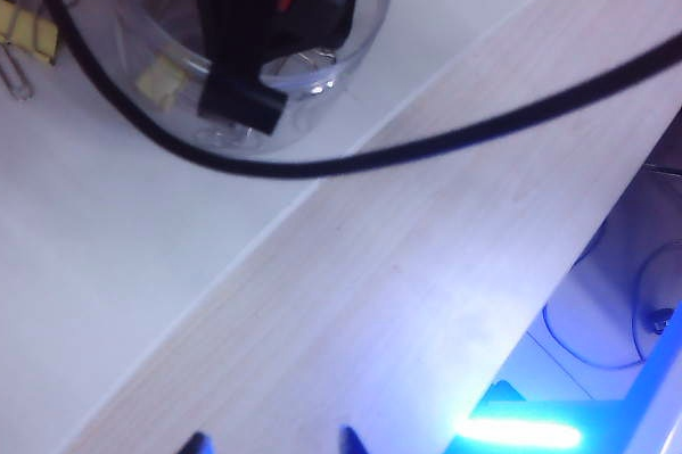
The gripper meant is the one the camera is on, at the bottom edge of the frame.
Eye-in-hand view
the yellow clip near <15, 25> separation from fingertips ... 19.8 centimeters
